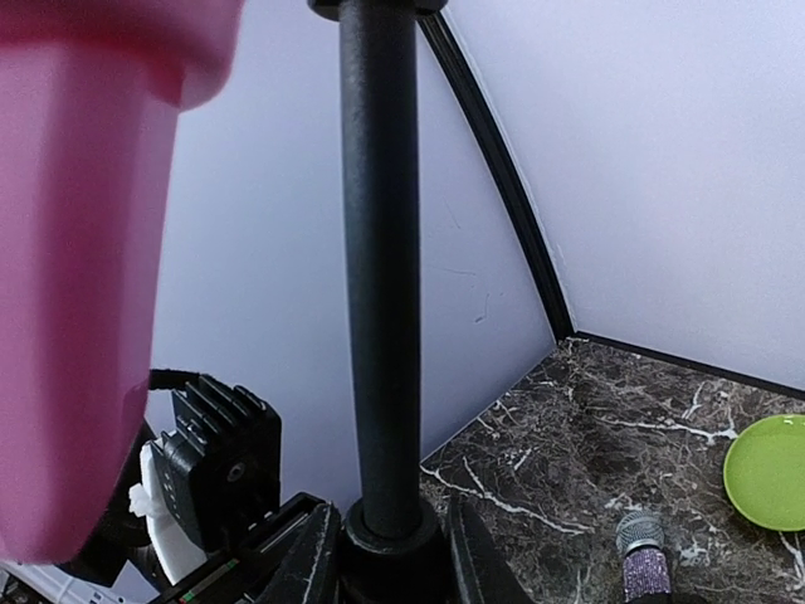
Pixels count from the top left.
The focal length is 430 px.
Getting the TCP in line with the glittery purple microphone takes twenty-three centimetres to the right and twenty-four centimetres down.
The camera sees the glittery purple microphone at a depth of thirty-one centimetres.
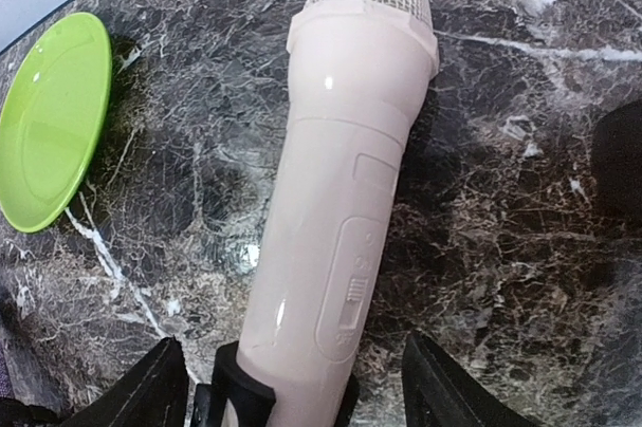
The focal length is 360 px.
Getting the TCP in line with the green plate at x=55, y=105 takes sixteen centimetres to the left and four centimetres up.
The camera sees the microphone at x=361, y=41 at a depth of nine centimetres.
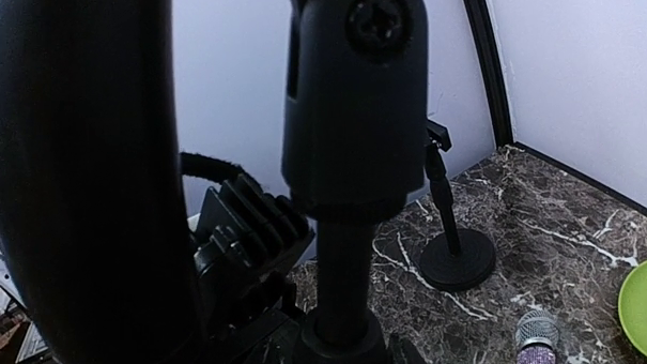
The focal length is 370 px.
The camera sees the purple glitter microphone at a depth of thirty centimetres.
